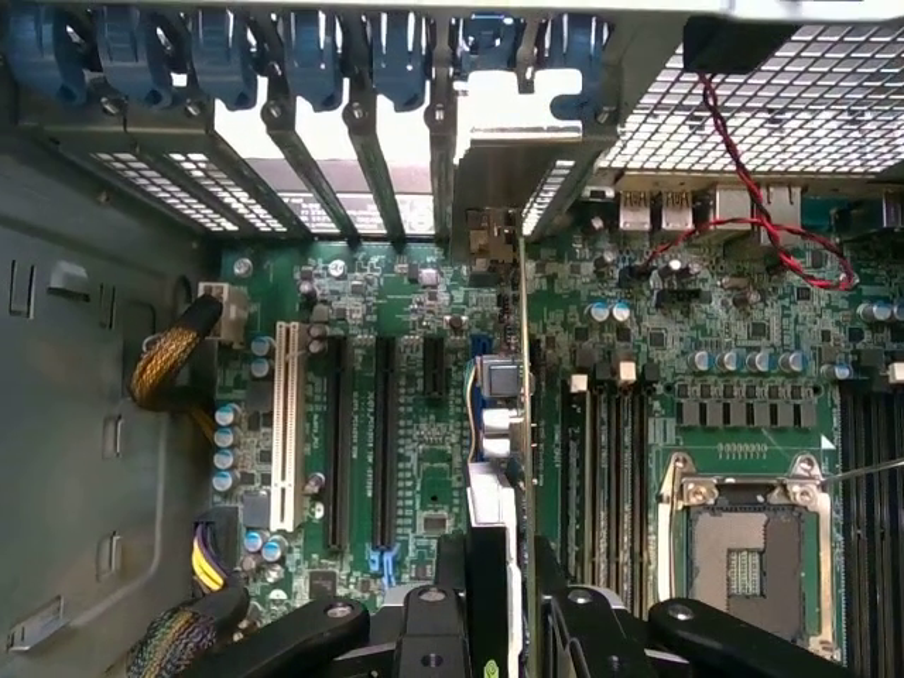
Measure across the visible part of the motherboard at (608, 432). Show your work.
Actual span ≈ 28.8 cm
Opposite edges: (219, 407), (883, 450)
Apparent span = √((883 − 219)² + (450 − 407)²) = 665 px
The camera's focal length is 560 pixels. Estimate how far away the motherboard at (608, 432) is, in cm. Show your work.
Depth = focal length × actual span / apparent span = 560 × 28.8 / 665 = 24.3 cm
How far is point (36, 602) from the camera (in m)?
0.148
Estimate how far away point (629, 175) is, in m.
0.216
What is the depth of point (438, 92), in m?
0.137
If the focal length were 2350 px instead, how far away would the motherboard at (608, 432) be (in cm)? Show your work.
Depth = focal length × actual span / apparent span = 2350 × 28.8 / 665 = 101.8 cm
